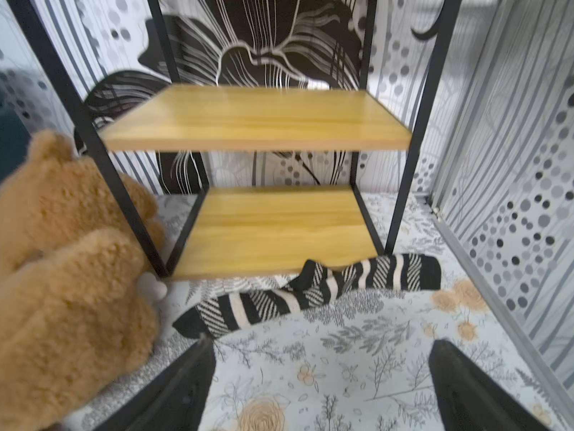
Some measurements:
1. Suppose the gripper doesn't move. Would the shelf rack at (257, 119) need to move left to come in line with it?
No
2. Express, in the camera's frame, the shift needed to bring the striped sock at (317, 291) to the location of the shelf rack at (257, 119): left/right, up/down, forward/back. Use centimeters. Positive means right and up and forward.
(-6.5, +17.9, -1.7)
